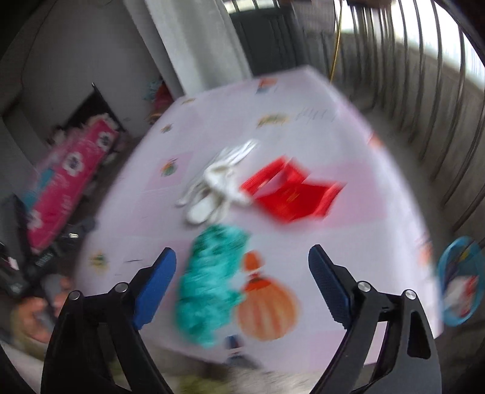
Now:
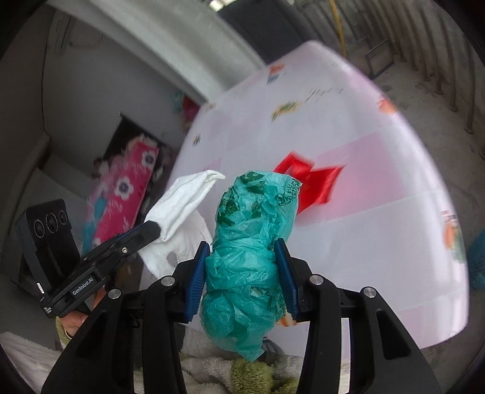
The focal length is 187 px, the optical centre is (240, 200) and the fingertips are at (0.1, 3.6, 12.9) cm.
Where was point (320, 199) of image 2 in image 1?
[318, 211]
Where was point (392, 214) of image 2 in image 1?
[377, 233]
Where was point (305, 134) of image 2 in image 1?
[292, 148]
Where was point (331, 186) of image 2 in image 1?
[333, 200]
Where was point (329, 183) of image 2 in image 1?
[330, 196]
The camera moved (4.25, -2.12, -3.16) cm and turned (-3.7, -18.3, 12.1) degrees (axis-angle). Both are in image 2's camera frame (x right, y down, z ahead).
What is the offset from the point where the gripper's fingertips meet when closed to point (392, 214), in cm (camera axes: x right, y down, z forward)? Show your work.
In image 1: (377, 233)
Lens distortion: large, but it has little effect on this depth
Corrected for the turn = (377, 233) rotated by (3.7, 18.3, -12.1) degrees = (506, 182)
Disparity in x = 506 - 392 = 114 px
Pixels from centre = 506 - 240 = 266 px
Depth = (focal length * move right - pixels from centre * move ahead) / disparity = (187 * 4.25 - 266 * (-3.16)) / 114 = (794.75 - (-840.56)) / 114 = 1635.31 / 114 = 14.3 cm
Right of the camera: about 15.3 cm
Down from the camera: about 1.4 cm
From the fingertips = (right, down, depth) - fingertips = (15.3, 1.4, 14.3) - (0.1, 3.6, 12.9) = (15.2, -2.2, 1.4) cm
Between the fingers? no
